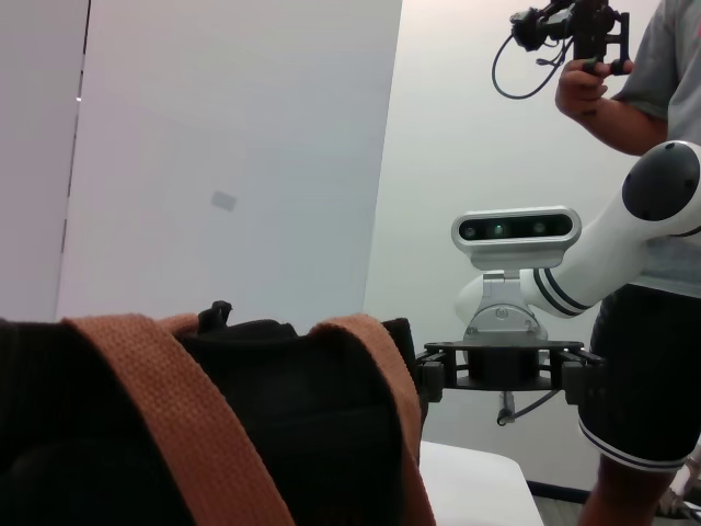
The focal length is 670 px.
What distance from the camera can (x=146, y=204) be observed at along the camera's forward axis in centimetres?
84.8

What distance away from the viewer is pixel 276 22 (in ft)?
2.766

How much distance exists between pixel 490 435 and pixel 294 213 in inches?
72.51

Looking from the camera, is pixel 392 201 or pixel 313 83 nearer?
pixel 313 83

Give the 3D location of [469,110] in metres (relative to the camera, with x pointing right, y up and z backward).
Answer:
(0.473, 0.585, -2.507)

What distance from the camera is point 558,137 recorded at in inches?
97.63

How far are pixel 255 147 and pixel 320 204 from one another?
10.9 cm

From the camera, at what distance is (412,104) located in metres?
2.518

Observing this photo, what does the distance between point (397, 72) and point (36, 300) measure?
195.6 cm

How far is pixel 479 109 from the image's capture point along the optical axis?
2.505 meters

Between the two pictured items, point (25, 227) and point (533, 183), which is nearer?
point (25, 227)

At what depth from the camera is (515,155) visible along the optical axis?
8.187 ft

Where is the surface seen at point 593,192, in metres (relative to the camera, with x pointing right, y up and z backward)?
(0.911, 0.269, -2.449)

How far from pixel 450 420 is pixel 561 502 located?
1.784ft

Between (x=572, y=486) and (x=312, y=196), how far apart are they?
207.4cm

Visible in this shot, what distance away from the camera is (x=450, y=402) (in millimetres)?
2466

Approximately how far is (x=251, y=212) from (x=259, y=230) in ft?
0.084

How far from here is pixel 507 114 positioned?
249.8 cm

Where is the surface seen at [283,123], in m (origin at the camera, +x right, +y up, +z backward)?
(-0.076, 0.182, -0.851)

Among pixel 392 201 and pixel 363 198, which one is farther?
pixel 392 201

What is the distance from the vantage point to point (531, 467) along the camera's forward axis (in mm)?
2483
